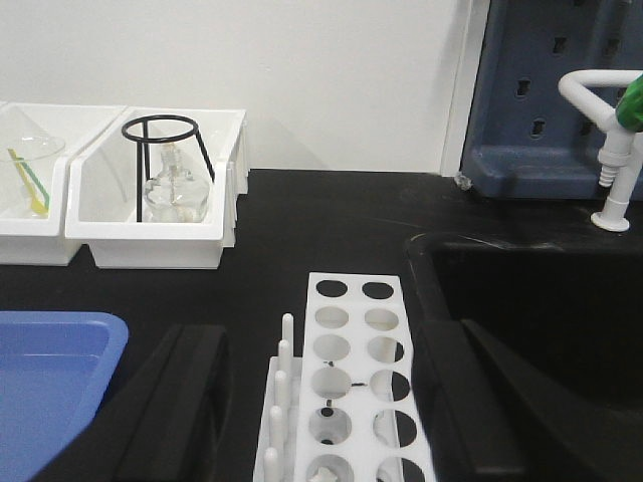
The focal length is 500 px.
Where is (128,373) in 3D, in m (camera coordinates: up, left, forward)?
(-0.122, 0.160, 0.419)

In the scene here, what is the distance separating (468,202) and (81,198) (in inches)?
19.02

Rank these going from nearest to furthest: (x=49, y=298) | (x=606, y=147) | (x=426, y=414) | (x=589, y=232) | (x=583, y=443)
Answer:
1. (x=583, y=443)
2. (x=426, y=414)
3. (x=606, y=147)
4. (x=49, y=298)
5. (x=589, y=232)

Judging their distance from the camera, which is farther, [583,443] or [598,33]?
[598,33]

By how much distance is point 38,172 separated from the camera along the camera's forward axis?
21.77 inches

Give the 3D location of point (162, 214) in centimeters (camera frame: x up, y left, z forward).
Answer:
(1.4, 18.3, 58.0)

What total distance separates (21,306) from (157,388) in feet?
1.555

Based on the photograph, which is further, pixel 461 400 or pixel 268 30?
pixel 268 30

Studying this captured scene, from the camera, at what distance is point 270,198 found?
69.3cm

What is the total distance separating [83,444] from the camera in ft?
0.248

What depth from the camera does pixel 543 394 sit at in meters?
0.084

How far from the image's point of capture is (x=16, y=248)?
528 mm

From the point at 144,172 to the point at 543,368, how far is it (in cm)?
57.6

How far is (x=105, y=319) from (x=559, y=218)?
553 millimetres

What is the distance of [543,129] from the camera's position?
71.5cm

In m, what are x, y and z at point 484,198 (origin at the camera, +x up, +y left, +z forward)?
(0.039, -0.231, 0.702)

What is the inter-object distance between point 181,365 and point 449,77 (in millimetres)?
686

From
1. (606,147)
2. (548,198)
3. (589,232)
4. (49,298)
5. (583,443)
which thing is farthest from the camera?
(548,198)

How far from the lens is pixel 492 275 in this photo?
0.613 metres

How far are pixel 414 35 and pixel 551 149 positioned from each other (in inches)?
10.11

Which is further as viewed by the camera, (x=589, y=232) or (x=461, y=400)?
(x=589, y=232)

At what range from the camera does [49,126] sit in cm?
67.5

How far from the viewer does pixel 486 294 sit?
62.1 cm
